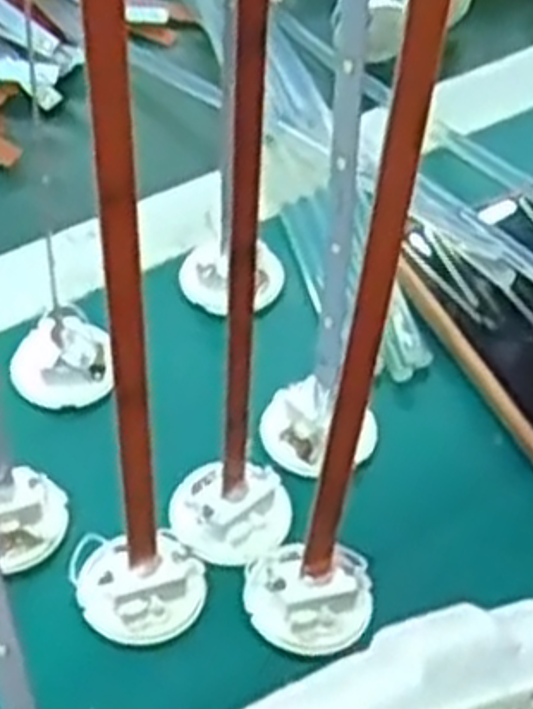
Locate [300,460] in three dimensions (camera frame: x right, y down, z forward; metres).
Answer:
(0.011, 0.036, 0.446)

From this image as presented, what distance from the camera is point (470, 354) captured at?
0.471 meters

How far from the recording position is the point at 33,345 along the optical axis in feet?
1.519

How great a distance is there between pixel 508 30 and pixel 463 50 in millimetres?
27

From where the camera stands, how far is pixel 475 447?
46.0 cm

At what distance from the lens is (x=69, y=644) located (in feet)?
1.311

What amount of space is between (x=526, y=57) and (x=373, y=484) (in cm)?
25.1

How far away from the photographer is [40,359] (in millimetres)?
461

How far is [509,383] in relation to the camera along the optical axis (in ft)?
1.545

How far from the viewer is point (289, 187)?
20.97 inches

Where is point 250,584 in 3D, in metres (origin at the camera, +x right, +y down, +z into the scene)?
(-0.005, 0.071, 0.410)

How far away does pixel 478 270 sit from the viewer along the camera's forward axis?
488mm

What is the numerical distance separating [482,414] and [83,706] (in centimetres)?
17.2

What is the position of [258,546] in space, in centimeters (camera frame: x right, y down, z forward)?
(-0.3, 6.1, 42.3)

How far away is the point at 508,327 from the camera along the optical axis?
48.6 centimetres

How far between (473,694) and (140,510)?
0.147 meters

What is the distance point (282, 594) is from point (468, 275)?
0.502ft
